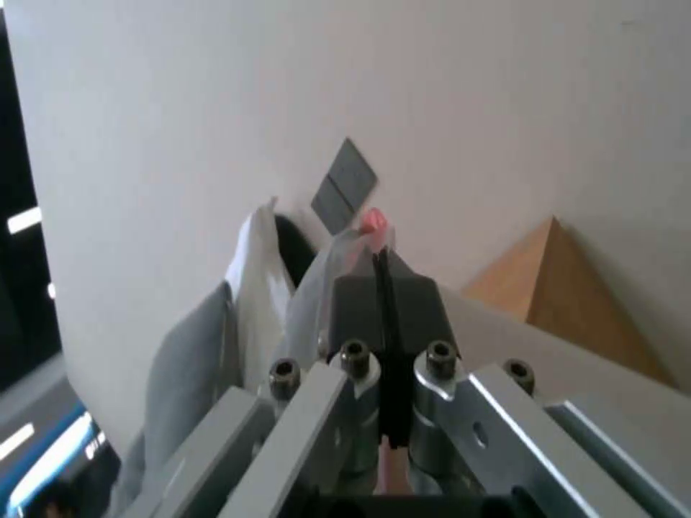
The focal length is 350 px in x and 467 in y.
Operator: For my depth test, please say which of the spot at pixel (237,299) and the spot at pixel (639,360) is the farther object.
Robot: The spot at pixel (237,299)
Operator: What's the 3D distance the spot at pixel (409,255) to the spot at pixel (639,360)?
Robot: 15.4in
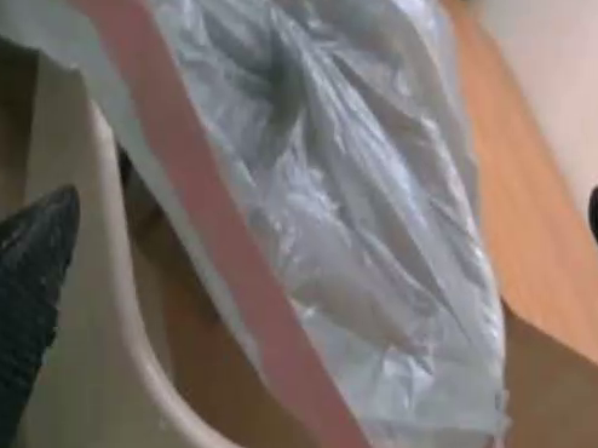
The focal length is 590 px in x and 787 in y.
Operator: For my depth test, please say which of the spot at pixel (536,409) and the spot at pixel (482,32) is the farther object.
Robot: The spot at pixel (482,32)
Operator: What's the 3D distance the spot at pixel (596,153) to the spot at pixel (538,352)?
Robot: 12.9in
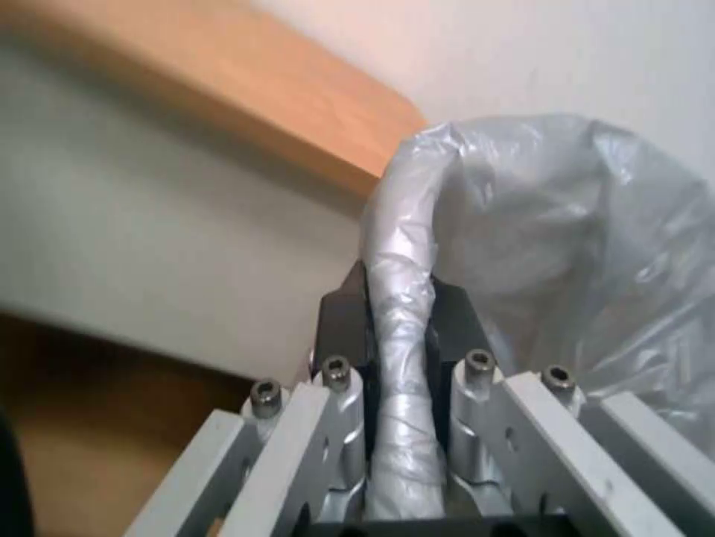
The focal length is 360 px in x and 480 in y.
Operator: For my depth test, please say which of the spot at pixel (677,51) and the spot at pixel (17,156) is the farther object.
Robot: The spot at pixel (677,51)
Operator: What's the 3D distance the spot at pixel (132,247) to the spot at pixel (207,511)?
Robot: 8.5in
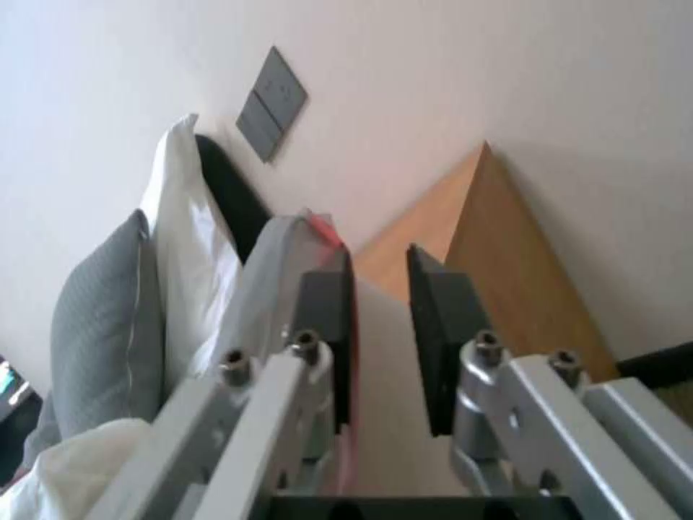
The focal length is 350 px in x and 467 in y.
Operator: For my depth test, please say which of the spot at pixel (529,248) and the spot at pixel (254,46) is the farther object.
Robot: The spot at pixel (254,46)
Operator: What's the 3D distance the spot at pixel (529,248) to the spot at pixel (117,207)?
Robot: 44.1in
